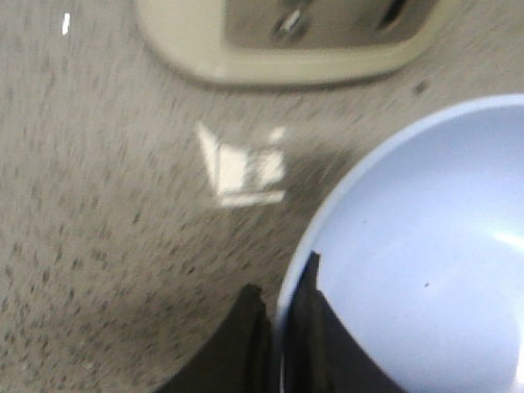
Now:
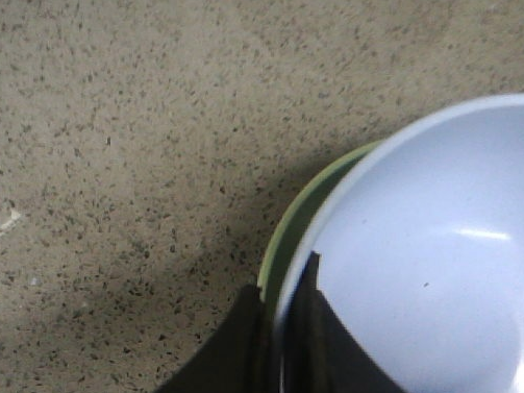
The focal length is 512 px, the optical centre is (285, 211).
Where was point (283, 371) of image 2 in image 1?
on the gripper
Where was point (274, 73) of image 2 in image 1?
out of view
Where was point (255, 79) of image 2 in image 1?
out of view
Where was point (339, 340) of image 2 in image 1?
on the gripper
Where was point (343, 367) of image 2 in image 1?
on the gripper
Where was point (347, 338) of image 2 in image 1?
on the gripper
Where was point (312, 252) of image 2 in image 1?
moved
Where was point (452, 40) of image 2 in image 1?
out of view
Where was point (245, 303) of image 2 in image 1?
on the gripper
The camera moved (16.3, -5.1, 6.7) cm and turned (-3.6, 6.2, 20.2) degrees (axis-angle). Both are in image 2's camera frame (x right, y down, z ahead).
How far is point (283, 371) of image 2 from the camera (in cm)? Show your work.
Same point in image 1: it moves with the camera, so can't triangulate
Depth by eye ≈ 10.7 cm
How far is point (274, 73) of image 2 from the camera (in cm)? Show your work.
Same point in image 1: out of view, so can't triangulate
Depth by eye ≈ 23.8 cm
